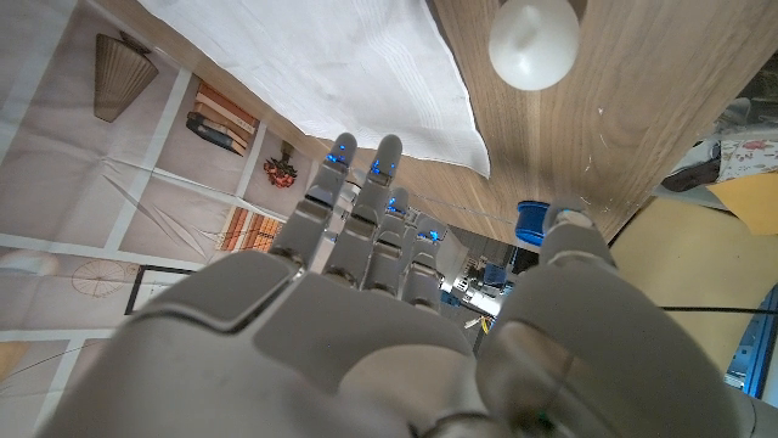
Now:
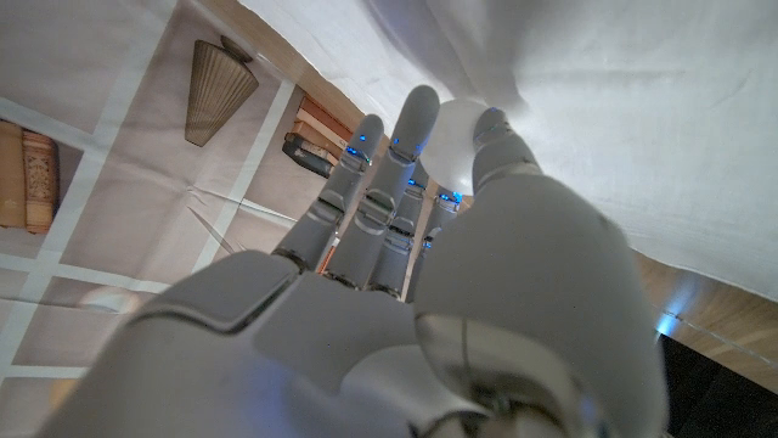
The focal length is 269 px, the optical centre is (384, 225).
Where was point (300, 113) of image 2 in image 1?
[199, 96]
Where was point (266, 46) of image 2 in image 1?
[164, 41]
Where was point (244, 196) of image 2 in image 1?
[156, 165]
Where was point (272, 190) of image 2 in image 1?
[181, 160]
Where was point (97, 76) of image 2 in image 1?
[3, 59]
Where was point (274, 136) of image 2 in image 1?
[177, 115]
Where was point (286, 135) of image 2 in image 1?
[188, 114]
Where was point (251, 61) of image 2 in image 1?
[149, 53]
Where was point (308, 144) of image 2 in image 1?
[209, 121]
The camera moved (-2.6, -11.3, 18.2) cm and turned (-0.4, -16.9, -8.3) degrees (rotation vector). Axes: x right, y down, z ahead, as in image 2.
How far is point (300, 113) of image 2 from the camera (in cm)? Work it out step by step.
In image 1: (199, 96)
Lens distortion: small, but non-square pixels can throw off triangulation
Estimated depth ≈ 42.2 cm
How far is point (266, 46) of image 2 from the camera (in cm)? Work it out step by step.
In image 1: (164, 41)
Lens distortion: small, but non-square pixels can throw off triangulation
Estimated depth ≈ 32.9 cm
